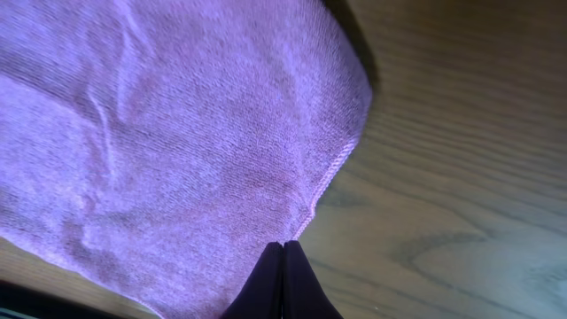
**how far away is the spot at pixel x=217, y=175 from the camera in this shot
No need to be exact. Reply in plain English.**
Approximately 19 cm.

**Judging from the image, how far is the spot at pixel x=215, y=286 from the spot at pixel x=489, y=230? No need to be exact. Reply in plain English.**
It comes to 21 cm.

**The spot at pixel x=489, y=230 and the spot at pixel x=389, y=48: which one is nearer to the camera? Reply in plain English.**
The spot at pixel x=389, y=48 is nearer the lens.

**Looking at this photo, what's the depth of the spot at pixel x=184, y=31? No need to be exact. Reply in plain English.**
That's 16 cm.

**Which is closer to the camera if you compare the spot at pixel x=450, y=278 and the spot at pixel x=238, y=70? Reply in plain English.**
The spot at pixel x=238, y=70 is in front.

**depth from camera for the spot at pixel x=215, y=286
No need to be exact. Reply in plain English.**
Around 24 cm.

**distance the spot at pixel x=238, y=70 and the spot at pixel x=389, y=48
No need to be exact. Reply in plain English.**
That's roughly 8 cm.

